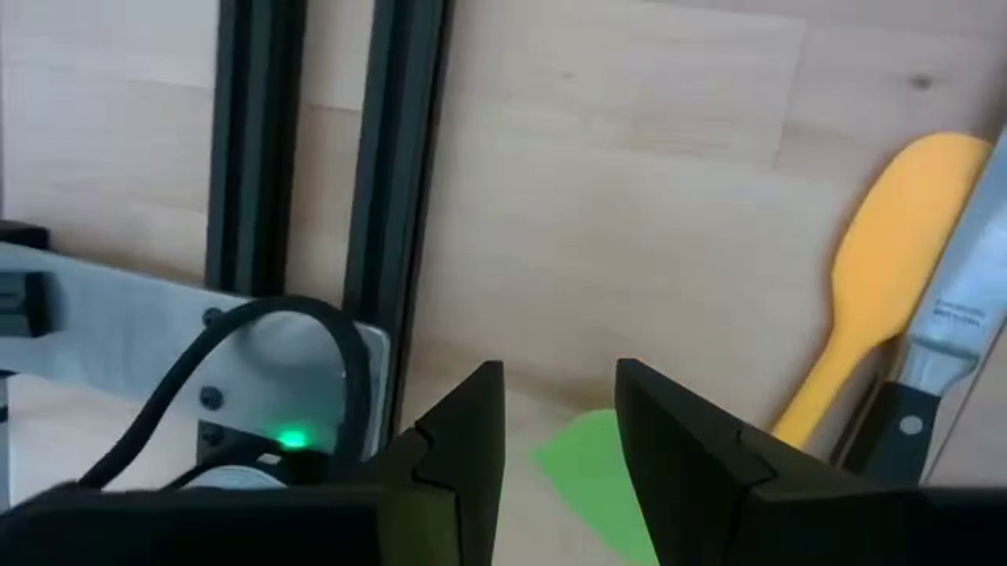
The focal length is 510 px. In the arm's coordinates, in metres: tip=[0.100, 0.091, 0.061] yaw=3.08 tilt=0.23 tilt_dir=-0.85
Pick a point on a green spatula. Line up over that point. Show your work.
Green spatula: pixel (595, 470)
Going straight down, the gripper lands at: (569, 306)
Offset right in the picture ≈ 0.010 m
Offset up in the picture ≈ -0.053 m
Picture right, in the arm's axes = (cos(yaw), sin(yaw)) = (cos(3.08), sin(3.08)) = (-0.998, 0.062)
Picture up, in the arm's axes = (-sin(yaw), cos(yaw)) = (-0.062, -0.998)
Move = offset right · picture right + offset up · picture up = 0.010 · (-0.998, 0.062) + (-0.053) · (-0.062, -0.998) = (-0.007, 0.054) m
New position = tip + move = (0.100, 0.091) + (-0.007, 0.054) = (0.093, 0.145) m
Length of the move = √((-0.007)² + 0.054²) = 0.054 m
Already lined up (within 0.02 m)? 0.054 ≥ 0.02, so no
